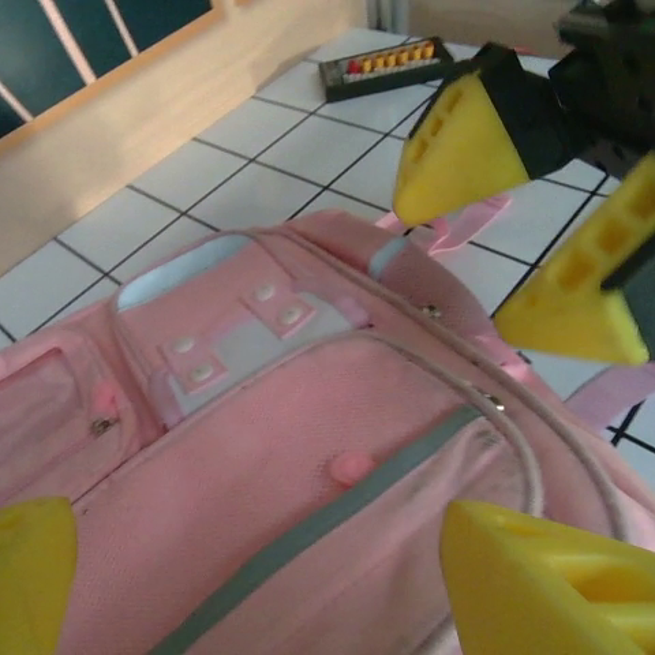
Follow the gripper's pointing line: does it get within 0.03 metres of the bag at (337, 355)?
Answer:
No.
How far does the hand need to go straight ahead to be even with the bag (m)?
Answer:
0.16 metres forward.
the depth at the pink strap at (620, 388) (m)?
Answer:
I'd say 0.33 metres.
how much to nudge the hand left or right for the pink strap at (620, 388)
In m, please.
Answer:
About 0.22 metres right.
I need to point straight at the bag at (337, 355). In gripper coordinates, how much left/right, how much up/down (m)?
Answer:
Move the gripper 0.04 metres right and 0.05 metres down.
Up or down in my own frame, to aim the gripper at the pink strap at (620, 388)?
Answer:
The gripper should go down.
